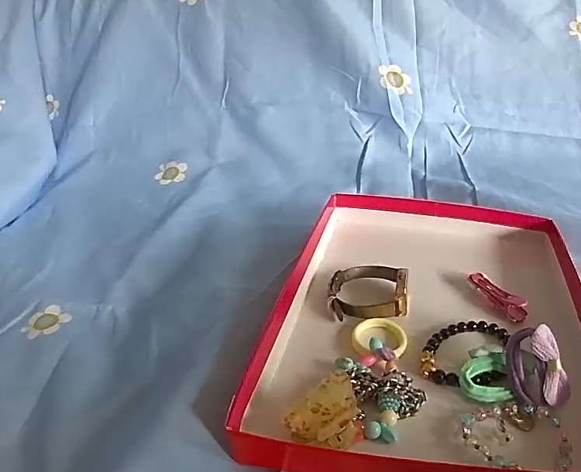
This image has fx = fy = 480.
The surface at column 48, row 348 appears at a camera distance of 35.1 cm.
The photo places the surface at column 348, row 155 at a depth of 61.2 cm.
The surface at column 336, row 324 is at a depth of 32.2 cm.
